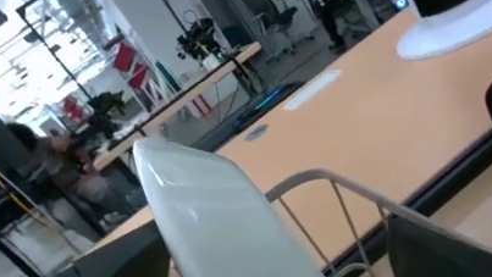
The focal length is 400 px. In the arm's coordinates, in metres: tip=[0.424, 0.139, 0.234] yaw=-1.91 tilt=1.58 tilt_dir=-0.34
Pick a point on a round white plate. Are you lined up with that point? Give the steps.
Round white plate: at (242, 264)
Spot straight below the gripper: (282, 237)
Gap right in the image ≈ -0.009 m
Gap up in the image ≈ -0.015 m
Image right, in the arm's axes = (cos(yaw), sin(yaw)) = (cos(-1.91), sin(-1.91)) = (-0.333, -0.943)
Image up, in the arm's axes = (-sin(yaw), cos(yaw)) = (0.943, -0.333)
Move = gap right × image right + gap up × image up = -0.009 × (-0.333, -0.943) + (-0.015) × (0.943, -0.333) = (-0.011, 0.013) m
Target = tip + move = (0.424, 0.139) + (-0.011, 0.013) = (0.413, 0.152) m
Distance to move = √((-0.011)² + 0.013²) = 0.017 m
Lined up (within 0.02 m)? 0.017 < 0.02, so yes
